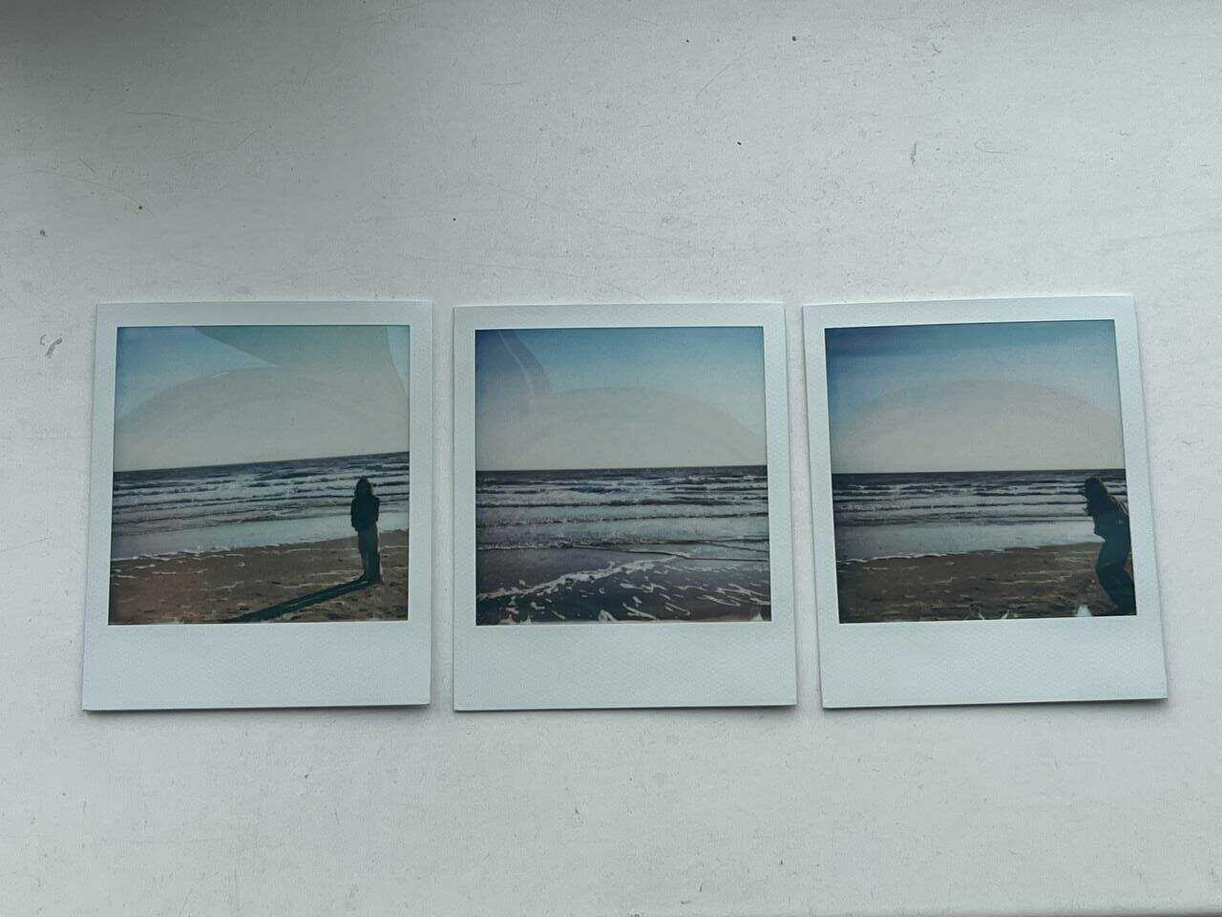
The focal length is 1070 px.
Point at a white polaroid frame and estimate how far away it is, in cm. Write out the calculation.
Pixel: (990, 641)
Edges: (957, 300), (1004, 699)
Apparent size = √((1004 − 957)² + (699 − 300)²) = 402 px
Physical size ≈ 10.5 cm
Depth = focal length × physical size ÷ apparent size = 1070 × 10.5 ÷ 402 = 27.9 cm
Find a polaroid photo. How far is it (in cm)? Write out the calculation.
Pixel: (980, 501)
Edges: (951, 304), (1009, 699)
Apparent size = √((1009 − 951)² + (699 − 304)²) = 399 px
Physical size ≈ 10.6 cm
Depth = focal length × physical size ÷ apparent size = 1070 × 10.6 ÷ 399 = 28.4 cm
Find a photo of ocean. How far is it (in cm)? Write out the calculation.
Pixel: (622, 544)
Edges: (478, 546), (767, 542)
Apparent size = √((767 − 478)² + (546 − 542)²) = 289 px
Physical size ≈ 7.6 cm
Depth = focal length × physical size ÷ apparent size = 1070 × 7.6 ÷ 289 = 28.1 cm
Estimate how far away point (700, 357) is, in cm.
28.8
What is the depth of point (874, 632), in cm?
28.1
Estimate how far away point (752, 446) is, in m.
0.285
